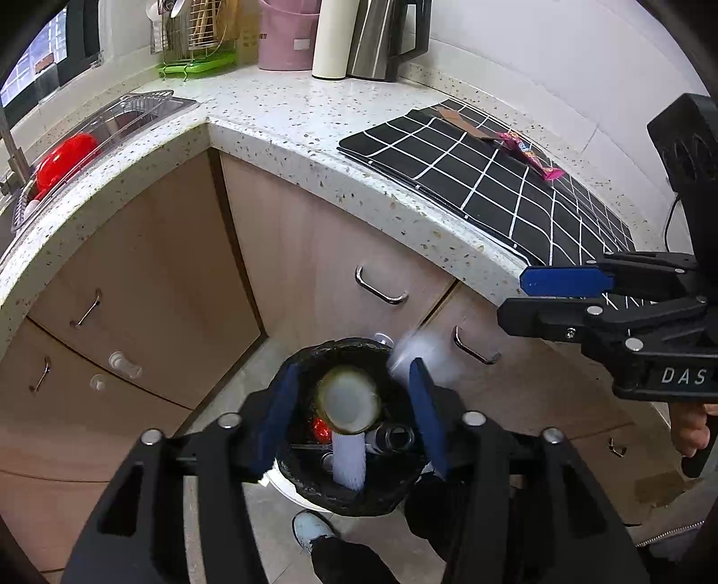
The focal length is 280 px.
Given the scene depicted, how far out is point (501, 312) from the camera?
116mm

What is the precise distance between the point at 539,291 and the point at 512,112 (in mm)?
529

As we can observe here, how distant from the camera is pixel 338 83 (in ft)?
1.241

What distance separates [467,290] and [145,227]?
40.5 cm

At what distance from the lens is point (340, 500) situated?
0.282 metres

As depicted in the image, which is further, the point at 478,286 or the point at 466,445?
the point at 478,286

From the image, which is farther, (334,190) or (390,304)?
(390,304)

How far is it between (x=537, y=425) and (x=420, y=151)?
0.442 meters

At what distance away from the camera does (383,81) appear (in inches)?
16.73

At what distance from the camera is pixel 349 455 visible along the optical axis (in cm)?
38.9

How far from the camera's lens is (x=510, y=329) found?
11.4 centimetres

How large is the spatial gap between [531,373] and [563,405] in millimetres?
89

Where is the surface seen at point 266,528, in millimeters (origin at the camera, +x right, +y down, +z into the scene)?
(-279, 714, 611)

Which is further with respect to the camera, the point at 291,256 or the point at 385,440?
the point at 291,256

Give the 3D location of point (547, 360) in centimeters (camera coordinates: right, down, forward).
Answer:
(21.6, 6.6, 24.9)

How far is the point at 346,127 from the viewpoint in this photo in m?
0.271

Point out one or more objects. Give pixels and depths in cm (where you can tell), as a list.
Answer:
- speckled counter (315, 122): 27.0 cm
- utensil rack (197, 40)
- black-lined trash bin (315, 488): 28.6 cm
- gold-rimmed jar lid (347, 399): 11.5 cm
- pink candy wrapper (527, 154): 30.0 cm
- pink container (286, 36)

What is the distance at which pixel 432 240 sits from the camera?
221 mm
